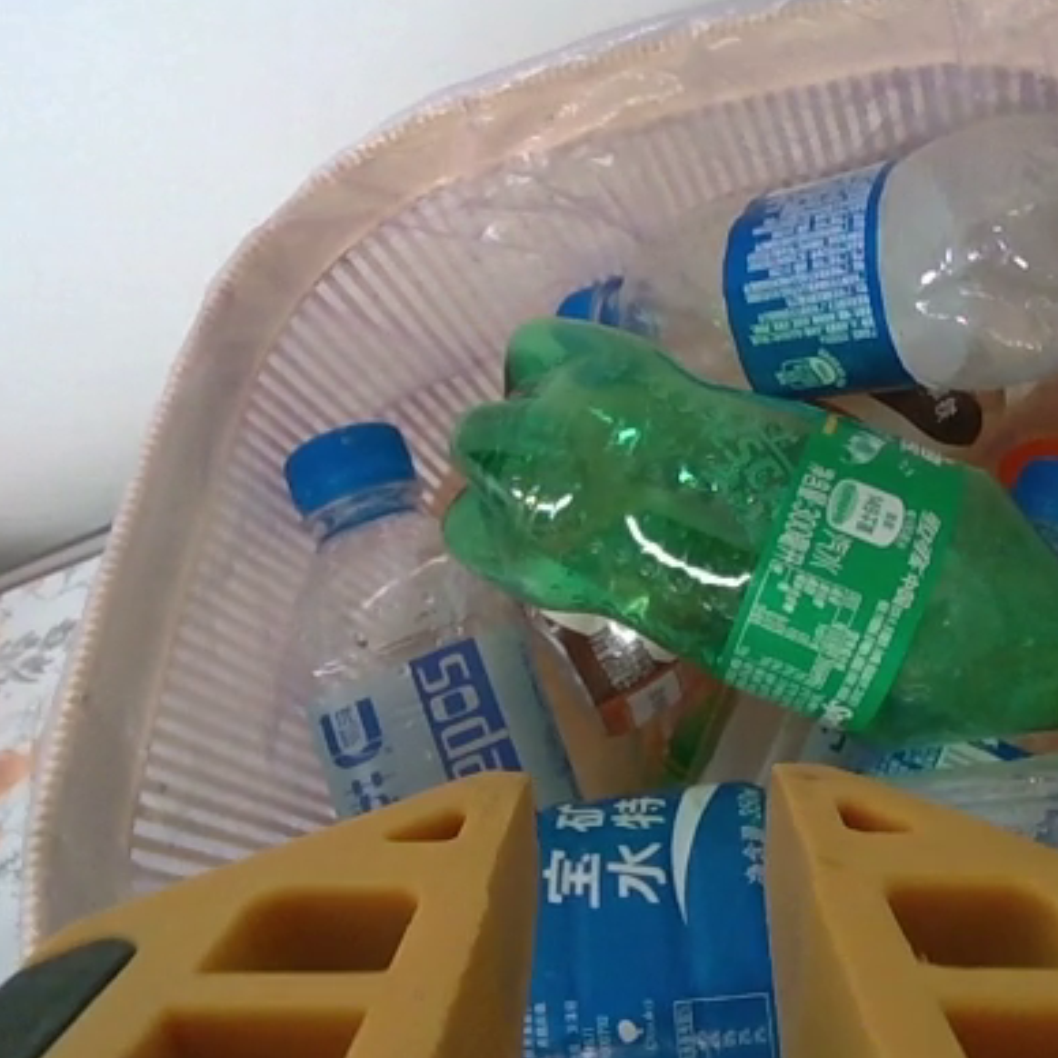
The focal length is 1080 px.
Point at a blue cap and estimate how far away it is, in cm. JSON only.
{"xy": [353, 459], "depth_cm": 27.7}
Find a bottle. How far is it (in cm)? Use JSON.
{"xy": [863, 582], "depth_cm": 19.9}
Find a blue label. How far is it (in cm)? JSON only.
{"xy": [800, 249], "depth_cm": 25.6}
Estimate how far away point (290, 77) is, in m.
0.509
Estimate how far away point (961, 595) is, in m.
0.202
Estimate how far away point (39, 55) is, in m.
0.474
